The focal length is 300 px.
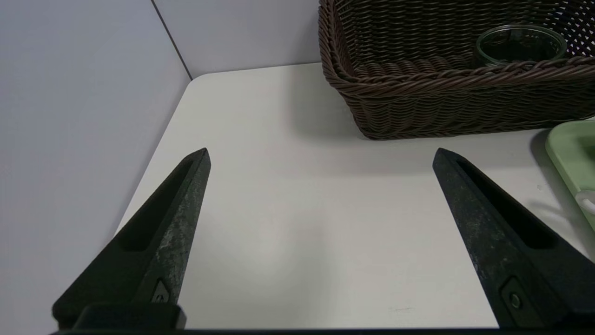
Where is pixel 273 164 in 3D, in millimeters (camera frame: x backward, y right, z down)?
(-332, -24, -2)

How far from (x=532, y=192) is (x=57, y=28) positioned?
44.1 centimetres

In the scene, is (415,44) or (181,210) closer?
(181,210)

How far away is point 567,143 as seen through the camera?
0.28 metres

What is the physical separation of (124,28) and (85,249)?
0.24 meters

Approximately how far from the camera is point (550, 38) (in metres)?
0.30

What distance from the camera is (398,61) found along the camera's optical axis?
0.40 meters

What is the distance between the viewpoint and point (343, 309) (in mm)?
228

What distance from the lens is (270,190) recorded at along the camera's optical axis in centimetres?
31.0

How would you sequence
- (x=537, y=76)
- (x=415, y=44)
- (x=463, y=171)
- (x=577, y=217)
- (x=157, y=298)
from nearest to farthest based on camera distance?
(x=157, y=298), (x=463, y=171), (x=537, y=76), (x=577, y=217), (x=415, y=44)

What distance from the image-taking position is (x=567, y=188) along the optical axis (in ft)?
0.84

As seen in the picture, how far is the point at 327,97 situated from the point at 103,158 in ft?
0.87

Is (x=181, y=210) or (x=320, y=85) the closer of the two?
(x=181, y=210)

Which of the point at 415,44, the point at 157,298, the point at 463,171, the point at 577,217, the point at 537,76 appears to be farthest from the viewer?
the point at 415,44

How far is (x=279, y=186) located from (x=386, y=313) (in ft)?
0.50

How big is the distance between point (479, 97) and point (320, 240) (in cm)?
18.2

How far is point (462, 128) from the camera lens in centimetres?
30.2

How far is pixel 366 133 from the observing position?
0.32m

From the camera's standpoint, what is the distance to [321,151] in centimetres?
33.1

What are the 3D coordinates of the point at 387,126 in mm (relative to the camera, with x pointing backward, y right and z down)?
(-301, 94, -39)

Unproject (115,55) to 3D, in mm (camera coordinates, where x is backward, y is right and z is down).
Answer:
(-327, -196, -121)

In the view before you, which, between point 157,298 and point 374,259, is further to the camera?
point 374,259

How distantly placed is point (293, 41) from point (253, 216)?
0.862ft
